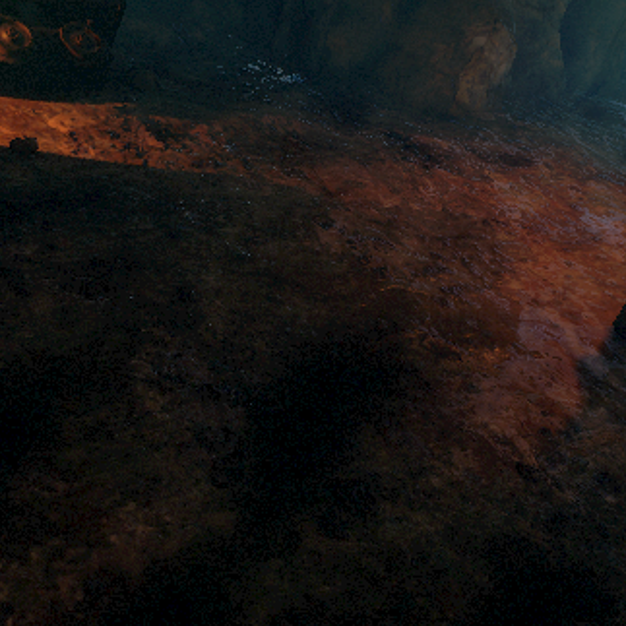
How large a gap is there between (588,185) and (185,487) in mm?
6642

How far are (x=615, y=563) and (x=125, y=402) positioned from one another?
7.72ft

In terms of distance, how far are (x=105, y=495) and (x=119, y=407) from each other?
455 mm

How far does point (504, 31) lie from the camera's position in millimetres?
8604

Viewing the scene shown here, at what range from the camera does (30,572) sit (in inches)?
84.4

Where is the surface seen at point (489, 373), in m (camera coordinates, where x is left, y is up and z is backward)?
(-1.13, -0.38, -3.90)

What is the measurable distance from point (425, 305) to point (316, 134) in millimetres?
2886

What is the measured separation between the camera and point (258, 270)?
4073mm

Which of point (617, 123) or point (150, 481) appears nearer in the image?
point (150, 481)

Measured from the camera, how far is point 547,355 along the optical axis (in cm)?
424

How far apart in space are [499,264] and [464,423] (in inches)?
83.7

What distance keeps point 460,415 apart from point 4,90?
15.4ft

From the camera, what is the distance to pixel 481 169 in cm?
688

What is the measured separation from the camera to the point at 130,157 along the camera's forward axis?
16.5ft

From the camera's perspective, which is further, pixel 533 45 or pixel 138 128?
pixel 533 45

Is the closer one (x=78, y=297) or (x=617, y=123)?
(x=78, y=297)

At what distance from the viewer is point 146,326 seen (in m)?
3.30

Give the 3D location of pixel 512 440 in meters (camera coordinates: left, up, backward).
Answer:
(-1.12, -0.71, -3.44)

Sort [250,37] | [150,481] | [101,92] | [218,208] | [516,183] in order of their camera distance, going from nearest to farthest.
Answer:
[150,481]
[218,208]
[101,92]
[516,183]
[250,37]

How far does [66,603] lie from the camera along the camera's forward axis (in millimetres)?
2112

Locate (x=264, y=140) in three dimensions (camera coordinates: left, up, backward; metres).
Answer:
(0.46, 1.67, -5.98)

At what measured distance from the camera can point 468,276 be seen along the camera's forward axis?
15.9 ft

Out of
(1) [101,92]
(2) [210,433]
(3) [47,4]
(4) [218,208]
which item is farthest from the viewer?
(1) [101,92]
